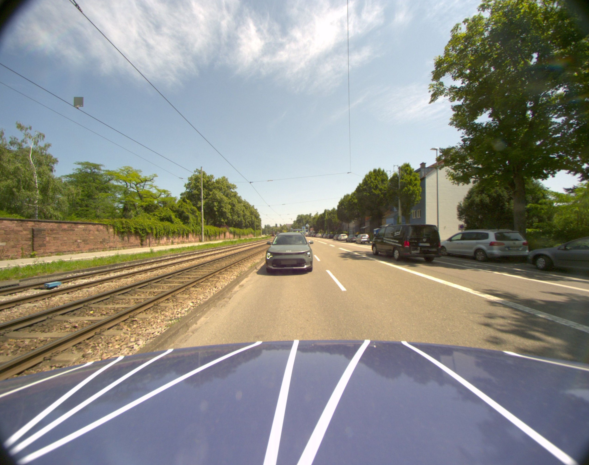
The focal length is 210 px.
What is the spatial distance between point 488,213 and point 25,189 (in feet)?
152

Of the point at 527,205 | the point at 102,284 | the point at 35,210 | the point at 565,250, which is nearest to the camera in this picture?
the point at 102,284

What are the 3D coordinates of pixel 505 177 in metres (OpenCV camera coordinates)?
(12.30, -3.21, 12.12)

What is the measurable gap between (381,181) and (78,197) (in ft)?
148

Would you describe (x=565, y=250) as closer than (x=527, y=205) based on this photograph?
Yes

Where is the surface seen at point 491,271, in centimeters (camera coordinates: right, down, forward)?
(835, 164, 874)

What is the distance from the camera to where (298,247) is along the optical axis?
346 inches

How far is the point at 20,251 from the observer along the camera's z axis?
1107cm

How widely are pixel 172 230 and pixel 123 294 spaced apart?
20.8 m

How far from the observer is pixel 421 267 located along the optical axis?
9.45 metres

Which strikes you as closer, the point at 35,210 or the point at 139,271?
the point at 139,271

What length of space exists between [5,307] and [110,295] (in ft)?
6.39

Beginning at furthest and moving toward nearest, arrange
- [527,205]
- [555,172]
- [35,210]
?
1. [35,210]
2. [527,205]
3. [555,172]

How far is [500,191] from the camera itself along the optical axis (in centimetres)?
1653

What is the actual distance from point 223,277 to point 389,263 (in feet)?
25.8

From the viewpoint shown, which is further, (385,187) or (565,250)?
(385,187)

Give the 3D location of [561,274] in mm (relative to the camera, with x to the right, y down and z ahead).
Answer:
(10421, 1630, 8047)

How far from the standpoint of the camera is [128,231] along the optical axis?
58.4ft

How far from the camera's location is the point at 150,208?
41789 mm

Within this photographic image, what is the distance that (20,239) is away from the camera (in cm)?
1110

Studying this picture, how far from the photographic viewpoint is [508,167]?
12.4 meters

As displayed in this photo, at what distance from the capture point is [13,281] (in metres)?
6.63

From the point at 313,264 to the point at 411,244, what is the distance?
180 inches
